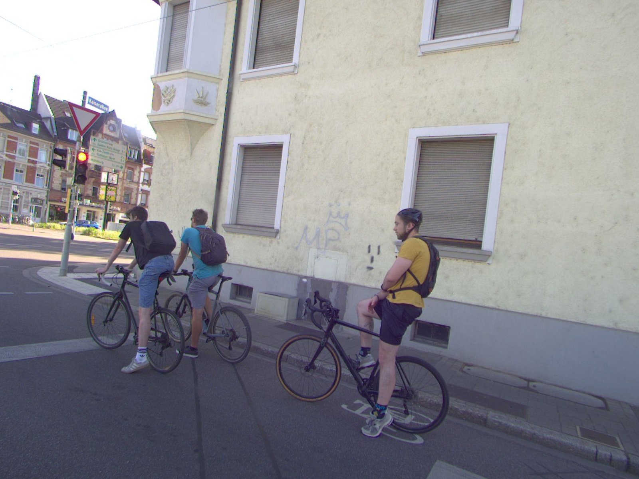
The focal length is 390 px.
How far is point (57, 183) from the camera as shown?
5402 centimetres

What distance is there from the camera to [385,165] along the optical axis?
23.4 ft

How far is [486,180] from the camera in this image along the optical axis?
640cm

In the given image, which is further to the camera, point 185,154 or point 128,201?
point 128,201

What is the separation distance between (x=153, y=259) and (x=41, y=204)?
199 feet

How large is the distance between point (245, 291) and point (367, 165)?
148 inches

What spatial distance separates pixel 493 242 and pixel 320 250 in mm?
3007

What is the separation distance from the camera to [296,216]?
7951 millimetres

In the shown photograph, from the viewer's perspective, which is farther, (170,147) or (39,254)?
(39,254)

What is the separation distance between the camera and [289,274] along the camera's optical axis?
7.95 meters

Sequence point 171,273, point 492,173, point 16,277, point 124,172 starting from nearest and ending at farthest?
point 171,273 → point 492,173 → point 16,277 → point 124,172

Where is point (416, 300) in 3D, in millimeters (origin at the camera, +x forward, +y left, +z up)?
(3495, -853, -519)

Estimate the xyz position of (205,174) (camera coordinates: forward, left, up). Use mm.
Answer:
(9245, 2694, 1477)

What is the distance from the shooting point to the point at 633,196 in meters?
5.46

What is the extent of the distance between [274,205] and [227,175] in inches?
55.8

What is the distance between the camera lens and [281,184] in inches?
321

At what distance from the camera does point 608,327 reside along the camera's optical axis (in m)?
5.45

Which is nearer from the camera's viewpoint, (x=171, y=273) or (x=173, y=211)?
(x=171, y=273)

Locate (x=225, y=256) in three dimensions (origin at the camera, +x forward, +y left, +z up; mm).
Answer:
(4955, 1205, -214)

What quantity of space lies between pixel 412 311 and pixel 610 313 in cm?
367

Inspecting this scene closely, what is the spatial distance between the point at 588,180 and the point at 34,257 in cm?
1584

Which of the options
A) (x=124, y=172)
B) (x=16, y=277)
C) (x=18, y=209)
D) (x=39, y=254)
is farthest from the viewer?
(x=18, y=209)

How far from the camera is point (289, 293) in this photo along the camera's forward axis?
7.80m
